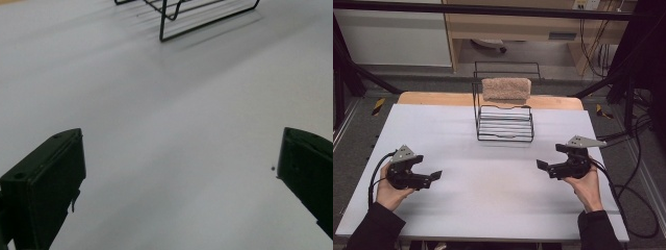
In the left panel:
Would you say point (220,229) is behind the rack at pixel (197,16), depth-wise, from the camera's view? no
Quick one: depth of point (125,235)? Roughly 14.7 centimeters.
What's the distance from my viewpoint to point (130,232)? 14.9 centimeters or so.
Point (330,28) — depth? Around 35.9 centimeters.
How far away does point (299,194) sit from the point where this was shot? It's about 8.5 centimeters away.
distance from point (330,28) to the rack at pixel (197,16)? It comes to 21.1 centimeters.
